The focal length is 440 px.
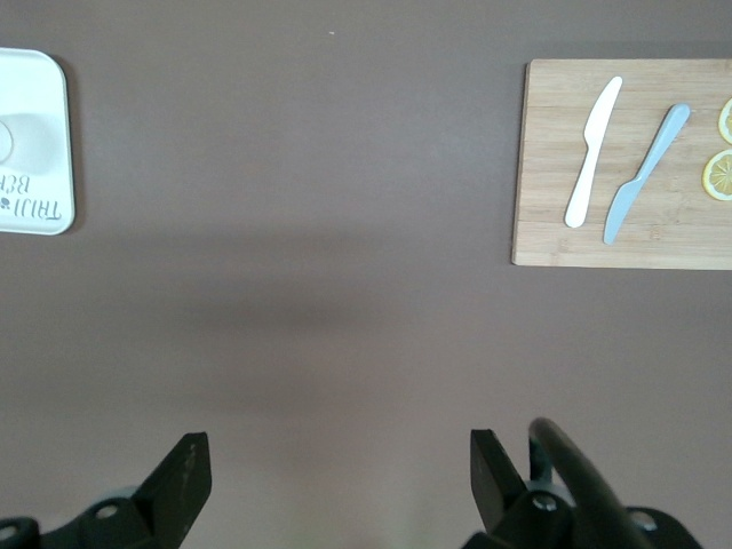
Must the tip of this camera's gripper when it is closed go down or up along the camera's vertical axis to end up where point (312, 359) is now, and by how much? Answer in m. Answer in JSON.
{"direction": "down", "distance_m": 0.052}

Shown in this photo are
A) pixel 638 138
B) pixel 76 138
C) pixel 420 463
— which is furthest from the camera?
pixel 420 463

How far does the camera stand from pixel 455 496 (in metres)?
0.632

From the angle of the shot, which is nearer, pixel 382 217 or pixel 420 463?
pixel 382 217

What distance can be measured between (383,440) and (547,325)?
0.892 feet

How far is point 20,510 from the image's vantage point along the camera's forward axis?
67.2 cm

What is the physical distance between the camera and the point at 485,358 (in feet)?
1.915

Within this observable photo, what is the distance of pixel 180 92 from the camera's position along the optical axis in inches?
20.78

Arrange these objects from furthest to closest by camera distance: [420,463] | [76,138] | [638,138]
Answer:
[420,463] > [76,138] > [638,138]

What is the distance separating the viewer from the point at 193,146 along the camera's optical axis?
1.775ft

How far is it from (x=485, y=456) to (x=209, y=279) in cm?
51.2

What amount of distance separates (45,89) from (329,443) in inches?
22.75

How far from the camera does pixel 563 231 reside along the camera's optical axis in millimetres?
536

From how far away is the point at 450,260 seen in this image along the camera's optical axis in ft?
1.827

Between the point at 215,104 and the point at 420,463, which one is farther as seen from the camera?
the point at 420,463

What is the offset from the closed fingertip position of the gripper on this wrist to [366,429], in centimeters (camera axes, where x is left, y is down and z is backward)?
(-0.7, 15.3, -45.0)

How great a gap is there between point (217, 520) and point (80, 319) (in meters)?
0.356

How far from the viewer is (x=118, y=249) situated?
0.574 m

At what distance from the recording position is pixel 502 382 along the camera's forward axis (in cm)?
59.0

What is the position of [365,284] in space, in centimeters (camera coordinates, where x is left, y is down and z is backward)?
(0.5, 1.0, -56.9)

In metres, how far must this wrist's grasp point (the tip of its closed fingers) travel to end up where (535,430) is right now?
0.073

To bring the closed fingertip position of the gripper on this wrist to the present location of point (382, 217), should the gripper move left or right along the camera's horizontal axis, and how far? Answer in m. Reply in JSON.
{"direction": "right", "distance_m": 0.028}

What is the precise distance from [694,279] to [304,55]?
549 mm

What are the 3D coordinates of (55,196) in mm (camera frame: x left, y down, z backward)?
(400, -102, -560)

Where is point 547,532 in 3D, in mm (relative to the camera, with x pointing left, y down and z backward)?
(-38, 55, -94)

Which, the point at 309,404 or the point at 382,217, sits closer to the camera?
the point at 382,217

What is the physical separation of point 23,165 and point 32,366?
278 mm
